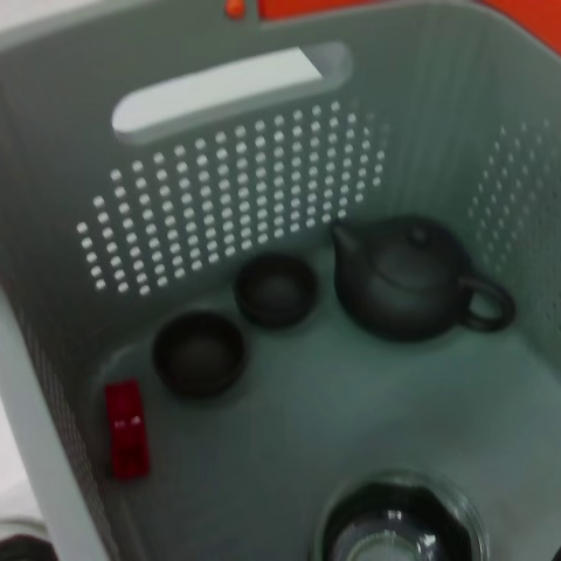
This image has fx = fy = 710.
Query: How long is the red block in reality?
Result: 5.1 cm
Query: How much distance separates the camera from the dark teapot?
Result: 38.5 cm
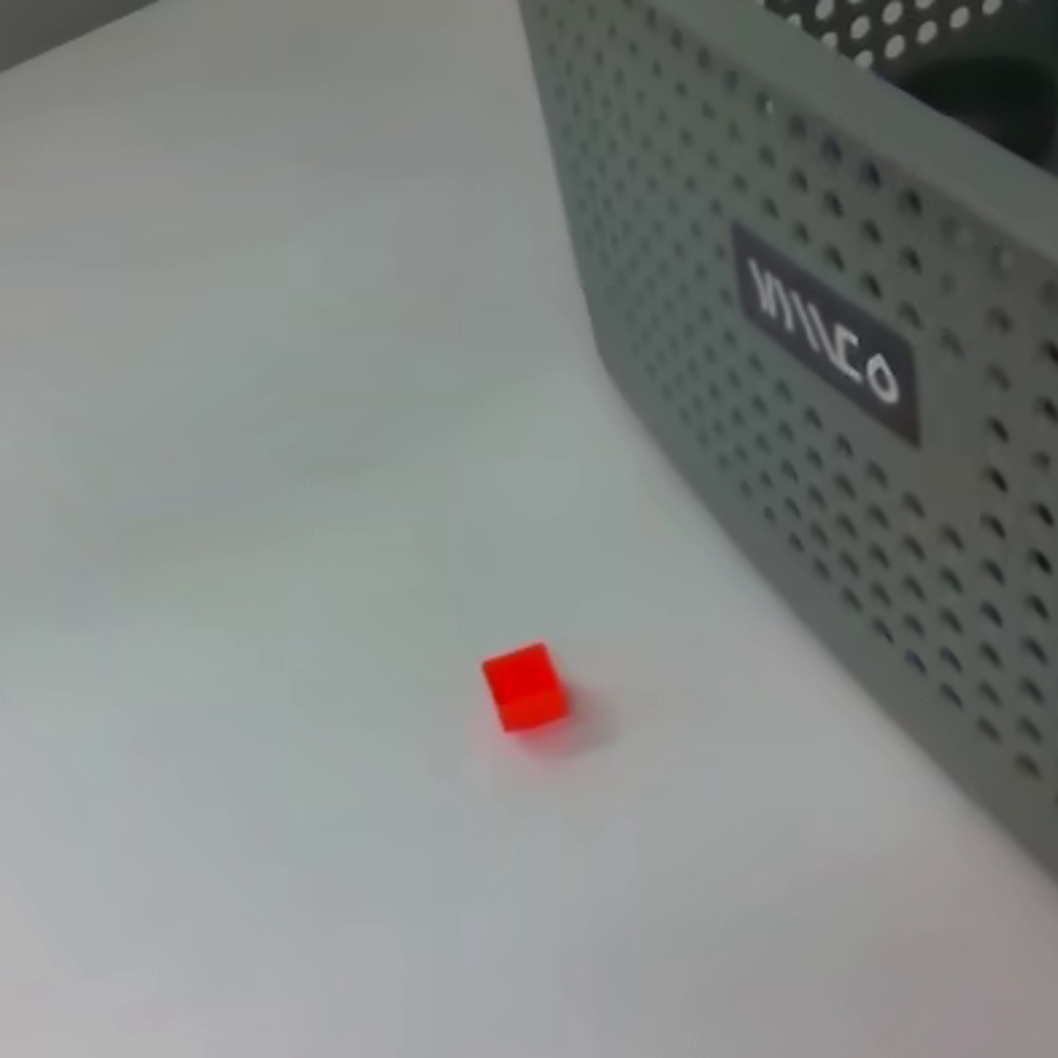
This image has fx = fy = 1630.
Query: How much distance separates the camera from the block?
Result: 37.5 cm
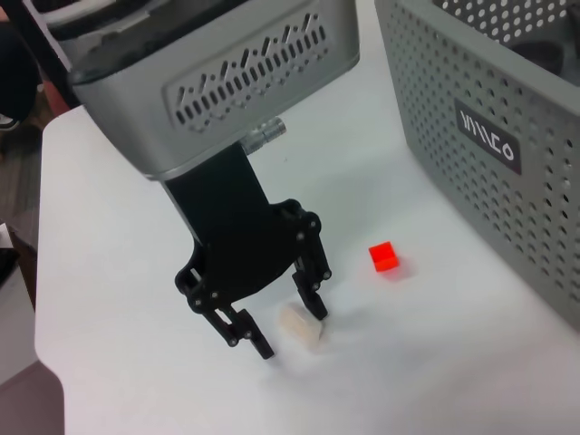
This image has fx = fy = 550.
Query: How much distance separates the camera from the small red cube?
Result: 37.1 cm
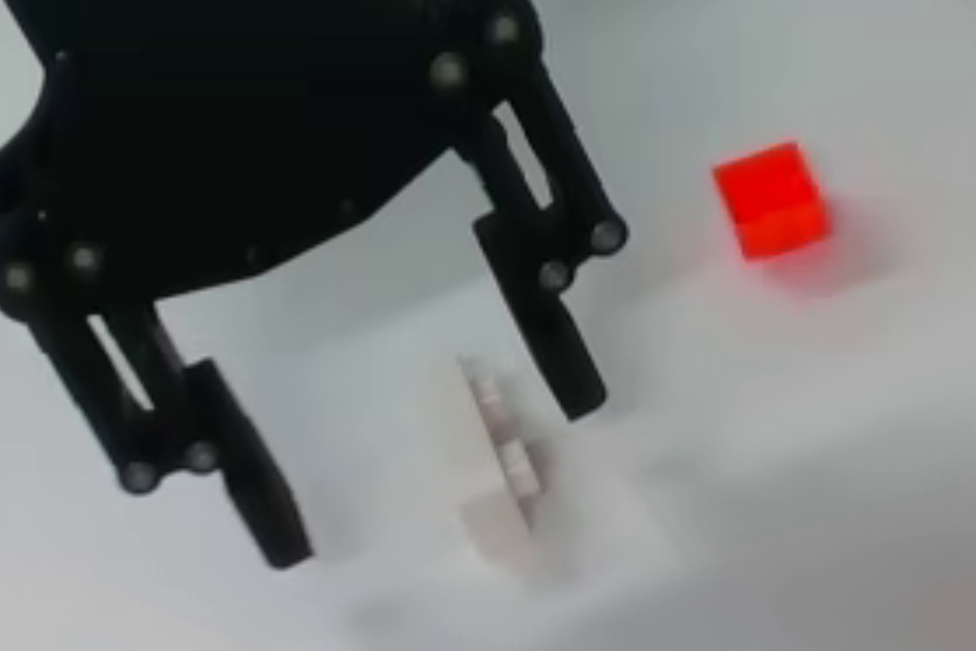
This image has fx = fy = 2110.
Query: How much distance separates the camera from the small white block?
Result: 35.3 cm
